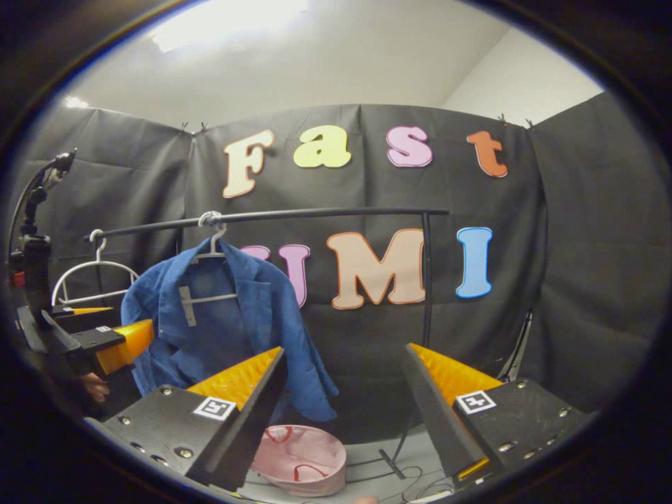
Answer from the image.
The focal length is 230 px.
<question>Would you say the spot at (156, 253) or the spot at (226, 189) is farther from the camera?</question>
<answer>The spot at (226, 189).</answer>
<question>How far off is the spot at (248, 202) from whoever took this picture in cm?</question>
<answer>87.2cm.</answer>
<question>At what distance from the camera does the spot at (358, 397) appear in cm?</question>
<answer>76.7cm.</answer>
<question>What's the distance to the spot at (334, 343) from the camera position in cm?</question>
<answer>79.8cm.</answer>
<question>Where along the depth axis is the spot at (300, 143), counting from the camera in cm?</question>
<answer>86.9cm.</answer>
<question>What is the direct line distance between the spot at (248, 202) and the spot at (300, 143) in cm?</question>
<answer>36.8cm.</answer>
